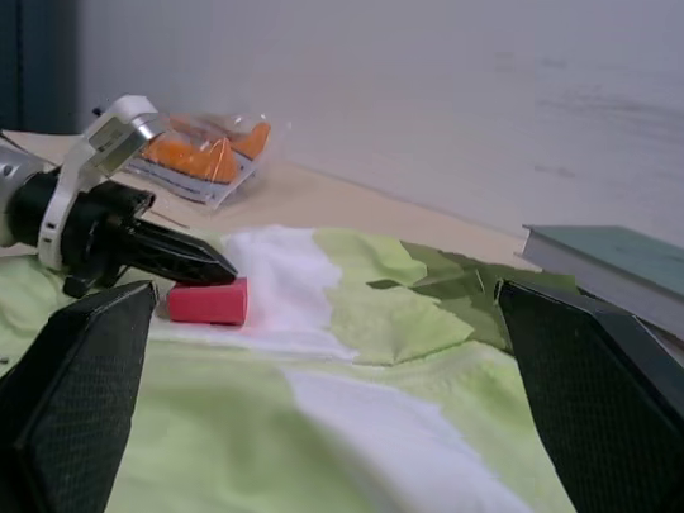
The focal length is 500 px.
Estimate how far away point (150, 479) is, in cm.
18.3
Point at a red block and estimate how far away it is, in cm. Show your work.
Position in the image: (191, 304)
Edge pixels: (167, 302), (247, 302)
Size in the image = 247 - 167 = 80 px
Physical size: about 5.1 cm
Distance from the camera = focal length * physical size / size in the image = 500 * 5.1 / 80 = 31.9 cm
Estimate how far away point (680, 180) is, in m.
0.599
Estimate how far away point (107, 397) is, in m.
0.075
